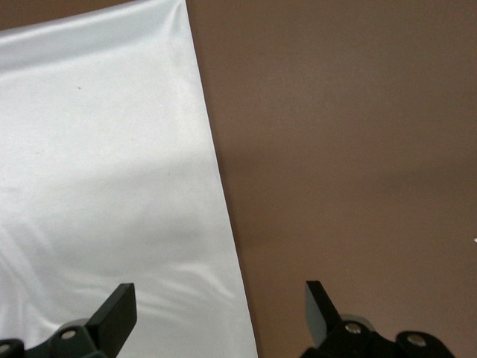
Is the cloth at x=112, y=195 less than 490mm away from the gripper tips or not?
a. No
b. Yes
b. Yes
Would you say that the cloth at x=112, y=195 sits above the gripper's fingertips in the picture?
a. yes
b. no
a. yes
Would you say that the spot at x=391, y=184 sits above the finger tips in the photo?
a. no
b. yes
b. yes
